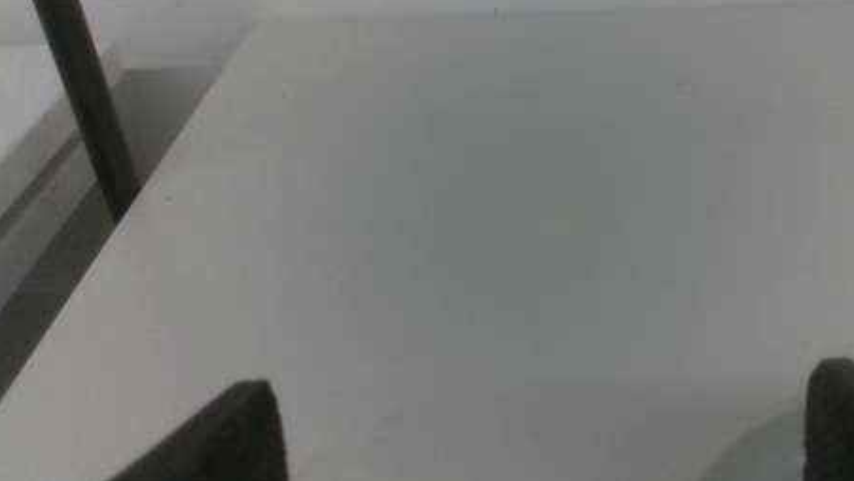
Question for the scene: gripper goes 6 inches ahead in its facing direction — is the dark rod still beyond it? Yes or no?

Yes.

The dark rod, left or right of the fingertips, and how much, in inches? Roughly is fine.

Left 9 inches.

